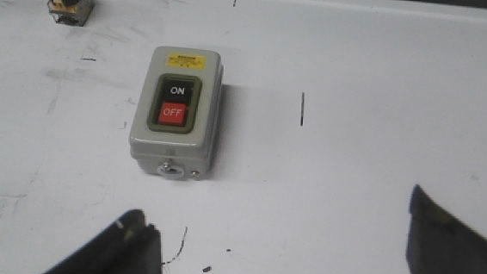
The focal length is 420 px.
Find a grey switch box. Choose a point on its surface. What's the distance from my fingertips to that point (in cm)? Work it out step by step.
Where the fingertips would meet: at (283, 237), depth ≈ 11.7 cm
Grey switch box: at (173, 133), depth ≈ 30.8 cm
Ahead = object depth − fingertip depth = 30.8 − 11.7 = 19.1 cm
Right of the fingertips ≈ -7.5 cm
Down from the fingertips ≈ -2.3 cm
Straight-line distance = √(ahead² + right² + down²) = √(19.1² + (-7.5)² + (-2.3)²) = 20.6 cm
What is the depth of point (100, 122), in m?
0.368
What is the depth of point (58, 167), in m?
0.342
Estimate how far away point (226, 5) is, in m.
0.460
